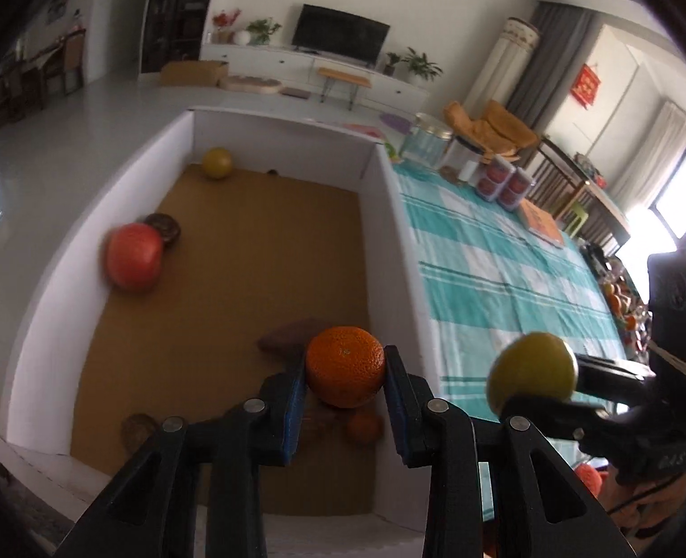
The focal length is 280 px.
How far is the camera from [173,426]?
0.063 m

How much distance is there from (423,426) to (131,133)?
84.65 inches

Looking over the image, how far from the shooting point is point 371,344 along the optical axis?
11.3 centimetres

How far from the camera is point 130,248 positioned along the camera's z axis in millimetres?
195

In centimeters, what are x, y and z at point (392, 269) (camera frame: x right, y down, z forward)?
(4.6, -0.9, 26.0)

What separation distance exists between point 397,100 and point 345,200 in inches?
101.48

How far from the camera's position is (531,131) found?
1747mm

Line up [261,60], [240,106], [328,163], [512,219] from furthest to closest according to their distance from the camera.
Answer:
[261,60]
[240,106]
[512,219]
[328,163]

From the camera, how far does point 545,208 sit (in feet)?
6.296

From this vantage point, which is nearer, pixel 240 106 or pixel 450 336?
pixel 450 336

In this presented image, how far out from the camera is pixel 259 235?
326mm

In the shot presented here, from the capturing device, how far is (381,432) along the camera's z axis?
210 mm

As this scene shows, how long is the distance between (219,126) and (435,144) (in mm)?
437

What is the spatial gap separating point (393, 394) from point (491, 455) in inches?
1.64

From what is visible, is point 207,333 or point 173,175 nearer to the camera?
point 207,333

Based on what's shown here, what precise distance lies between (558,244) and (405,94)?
93.07 inches

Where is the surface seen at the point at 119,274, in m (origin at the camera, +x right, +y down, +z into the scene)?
(-0.206, -0.005, 0.194)

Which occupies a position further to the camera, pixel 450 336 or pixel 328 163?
pixel 328 163

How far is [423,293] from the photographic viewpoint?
0.714 ft

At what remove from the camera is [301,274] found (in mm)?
312

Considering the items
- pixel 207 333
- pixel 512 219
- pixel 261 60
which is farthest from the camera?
pixel 261 60

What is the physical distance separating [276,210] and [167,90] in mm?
2655

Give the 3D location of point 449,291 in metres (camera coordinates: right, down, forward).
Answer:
(0.154, 0.018, 0.381)
